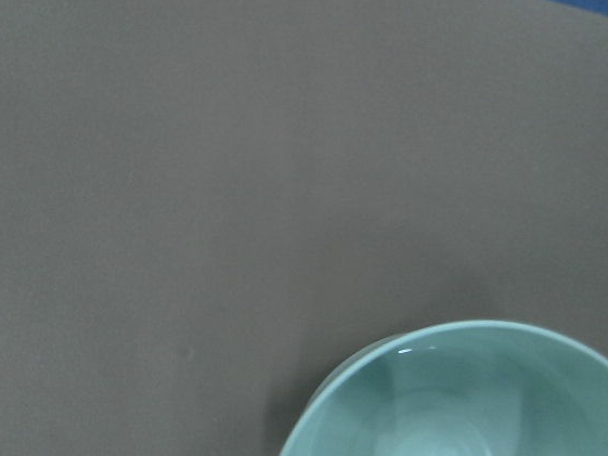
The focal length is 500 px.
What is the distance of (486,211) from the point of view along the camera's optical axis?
0.18 m

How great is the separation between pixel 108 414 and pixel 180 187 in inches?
3.24

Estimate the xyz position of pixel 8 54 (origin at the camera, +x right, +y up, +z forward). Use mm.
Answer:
(-102, 60, 170)

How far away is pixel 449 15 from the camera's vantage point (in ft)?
0.60

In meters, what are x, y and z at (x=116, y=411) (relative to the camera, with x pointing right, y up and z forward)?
(-0.065, -0.063, 0.173)

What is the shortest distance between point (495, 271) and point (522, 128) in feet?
0.17

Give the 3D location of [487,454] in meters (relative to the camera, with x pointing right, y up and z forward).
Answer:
(0.063, -0.078, 0.176)

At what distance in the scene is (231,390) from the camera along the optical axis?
0.578 feet

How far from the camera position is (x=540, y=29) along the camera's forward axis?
7.36 inches

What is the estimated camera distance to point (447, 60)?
0.18 meters

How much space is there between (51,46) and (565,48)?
0.606 feet

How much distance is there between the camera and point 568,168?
187 mm

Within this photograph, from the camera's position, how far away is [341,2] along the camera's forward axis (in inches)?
7.10

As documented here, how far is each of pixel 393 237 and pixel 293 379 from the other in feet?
0.20

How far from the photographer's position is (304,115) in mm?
179

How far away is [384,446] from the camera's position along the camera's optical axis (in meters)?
0.17
